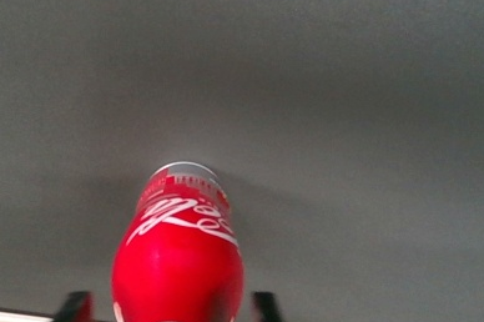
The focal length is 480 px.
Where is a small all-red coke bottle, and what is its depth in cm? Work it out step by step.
Position in the image: (177, 270)
Edge pixels: (114, 304), (239, 306)
Apparent size = √((239 − 114)² + (306 − 304)²) = 125 px
True size ≈ 4.1 cm
Depth = focal length × true size ÷ apparent size = 480 × 4.1 ÷ 125 = 15.7 cm
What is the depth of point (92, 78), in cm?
26.9
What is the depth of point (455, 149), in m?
0.281
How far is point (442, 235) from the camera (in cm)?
29.0
